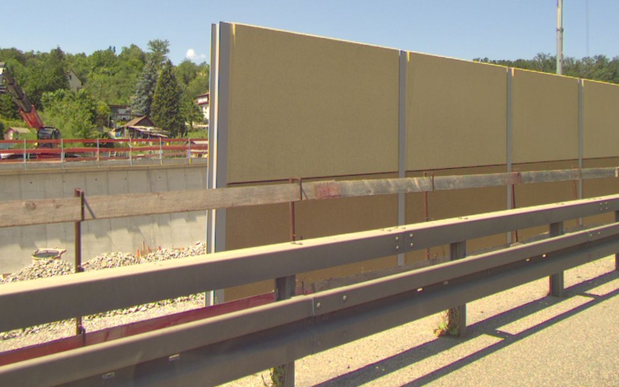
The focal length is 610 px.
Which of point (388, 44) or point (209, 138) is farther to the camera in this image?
point (388, 44)

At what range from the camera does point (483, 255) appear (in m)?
15.8

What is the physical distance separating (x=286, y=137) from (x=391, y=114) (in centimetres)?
316

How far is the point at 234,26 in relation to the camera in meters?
9.51

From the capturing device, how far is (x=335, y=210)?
11543 millimetres

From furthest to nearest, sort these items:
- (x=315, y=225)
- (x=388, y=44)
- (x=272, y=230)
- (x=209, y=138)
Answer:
(x=388, y=44) > (x=315, y=225) > (x=272, y=230) > (x=209, y=138)

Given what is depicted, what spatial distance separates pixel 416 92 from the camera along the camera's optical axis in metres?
13.5

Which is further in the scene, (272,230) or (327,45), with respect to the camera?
(327,45)

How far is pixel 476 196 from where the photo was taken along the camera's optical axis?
50.9 ft

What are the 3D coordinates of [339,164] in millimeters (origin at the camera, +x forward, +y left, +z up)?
(11607, -534, 536)

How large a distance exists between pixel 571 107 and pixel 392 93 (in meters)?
9.44

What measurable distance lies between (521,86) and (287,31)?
9067mm

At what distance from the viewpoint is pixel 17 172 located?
91.4 feet

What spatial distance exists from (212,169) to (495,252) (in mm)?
9182

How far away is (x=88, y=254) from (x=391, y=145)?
21808mm

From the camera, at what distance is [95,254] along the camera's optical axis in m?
30.3

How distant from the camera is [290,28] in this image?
412 inches

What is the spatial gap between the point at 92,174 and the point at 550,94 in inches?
865

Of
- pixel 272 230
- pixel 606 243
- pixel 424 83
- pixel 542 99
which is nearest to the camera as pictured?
pixel 606 243

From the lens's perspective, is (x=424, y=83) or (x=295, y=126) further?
(x=424, y=83)

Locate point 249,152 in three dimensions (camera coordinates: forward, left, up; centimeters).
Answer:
(990, 97, 64)

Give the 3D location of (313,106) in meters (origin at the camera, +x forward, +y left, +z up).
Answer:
(10.98, -0.06, 1.49)

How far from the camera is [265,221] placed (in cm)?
1021
